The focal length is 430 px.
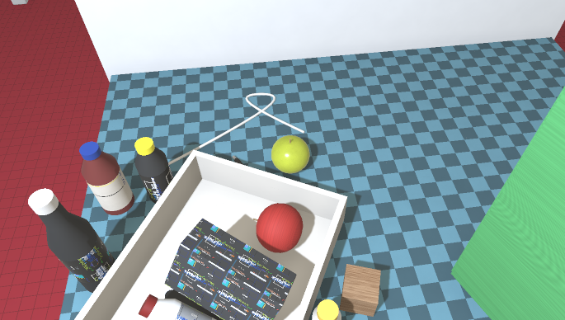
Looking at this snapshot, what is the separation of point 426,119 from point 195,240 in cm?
59.7

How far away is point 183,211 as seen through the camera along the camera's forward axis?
820 mm

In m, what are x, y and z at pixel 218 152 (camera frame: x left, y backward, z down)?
(0.132, -0.913, -0.017)

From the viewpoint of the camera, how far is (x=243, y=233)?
78.6 cm

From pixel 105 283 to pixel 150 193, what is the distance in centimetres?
19.5

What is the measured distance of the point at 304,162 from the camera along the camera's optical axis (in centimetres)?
83.9

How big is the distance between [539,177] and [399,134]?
45.9 centimetres

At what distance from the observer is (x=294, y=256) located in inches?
29.72

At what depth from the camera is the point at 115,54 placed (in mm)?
1035

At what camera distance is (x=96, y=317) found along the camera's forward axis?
2.154 feet

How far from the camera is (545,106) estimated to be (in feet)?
3.201

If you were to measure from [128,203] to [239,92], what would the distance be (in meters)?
0.368

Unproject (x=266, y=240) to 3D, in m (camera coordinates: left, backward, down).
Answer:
(0.025, -0.712, 0.131)

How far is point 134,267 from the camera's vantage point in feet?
2.362

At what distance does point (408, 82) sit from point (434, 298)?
536 mm

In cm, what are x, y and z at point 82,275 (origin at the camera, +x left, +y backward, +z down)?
(30.4, -67.6, 17.6)

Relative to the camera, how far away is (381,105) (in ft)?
3.247
